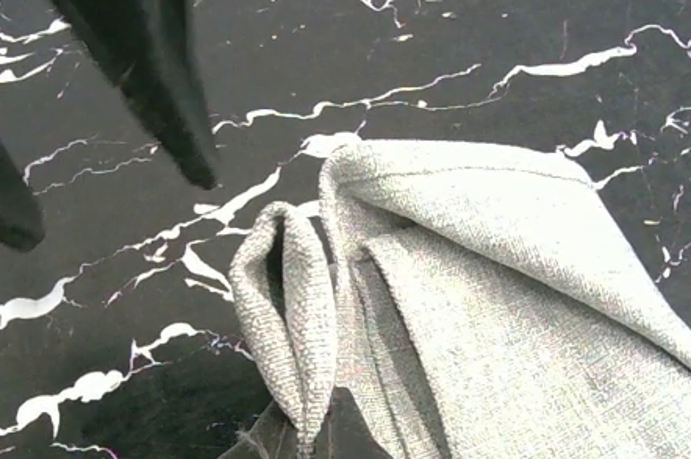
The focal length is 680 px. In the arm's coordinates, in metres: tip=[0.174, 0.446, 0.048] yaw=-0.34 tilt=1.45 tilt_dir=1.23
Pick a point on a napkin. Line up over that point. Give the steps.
Napkin: pixel (527, 316)
Spot straight below the gripper: (311, 402)
Gap right in the picture ≈ 0.057 m
Gap up in the picture ≈ 0.033 m
Picture right, in the arm's axes = (cos(yaw), sin(yaw)) = (cos(-0.34), sin(-0.34)) = (0.943, -0.333)
Picture up, in the arm's axes = (-sin(yaw), cos(yaw)) = (0.333, 0.943)
Move = gap right × picture right + gap up × picture up = 0.057 × (0.943, -0.333) + 0.033 × (0.333, 0.943) = (0.065, 0.012) m
Target = tip + move = (0.174, 0.446) + (0.065, 0.012) = (0.239, 0.458) m
Distance to move = √(0.065² + 0.012²) = 0.066 m
Lined up already (within 0.02 m)? 0.066 ≥ 0.02, so no
